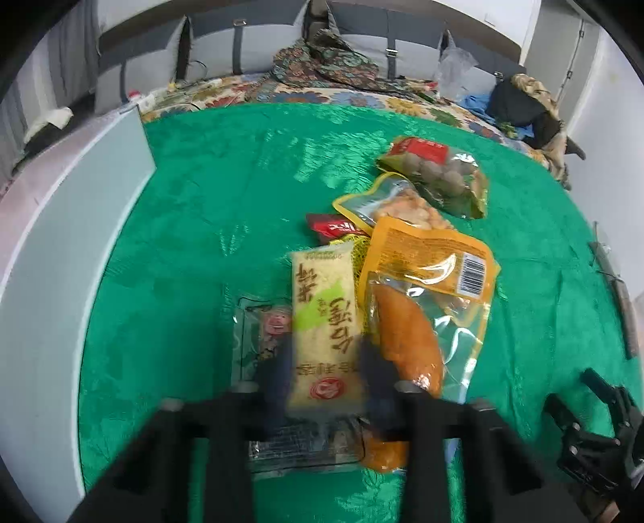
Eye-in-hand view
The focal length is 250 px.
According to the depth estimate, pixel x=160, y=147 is 27.7 centimeters from the camera.
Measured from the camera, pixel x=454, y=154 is 21.4 centimeters away.
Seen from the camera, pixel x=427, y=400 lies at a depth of 7.0 centimeters.
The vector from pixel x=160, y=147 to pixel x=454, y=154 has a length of 39.6 centimeters.
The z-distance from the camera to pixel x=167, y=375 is 13.1 centimeters.
